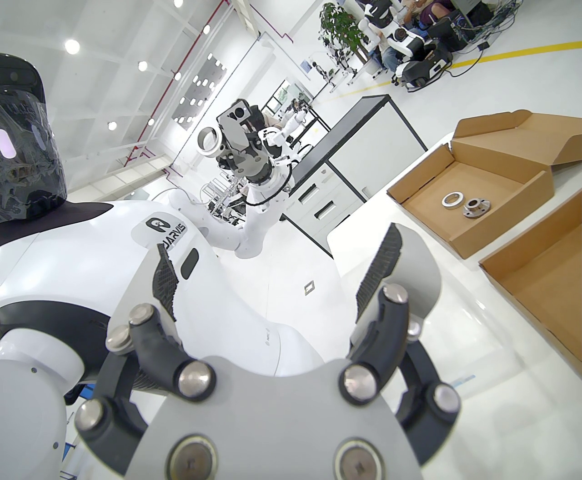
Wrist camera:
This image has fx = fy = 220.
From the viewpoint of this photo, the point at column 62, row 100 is 3.25 metres away.
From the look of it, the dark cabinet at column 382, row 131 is 0.97 metres from the camera.
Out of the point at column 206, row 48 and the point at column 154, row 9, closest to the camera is the point at column 154, row 9.
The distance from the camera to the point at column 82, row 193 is 4.32 metres.
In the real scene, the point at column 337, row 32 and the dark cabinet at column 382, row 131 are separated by 3.76 metres, point to point.
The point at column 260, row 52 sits 4.49 metres from the camera.
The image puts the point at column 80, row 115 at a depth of 3.61 metres.
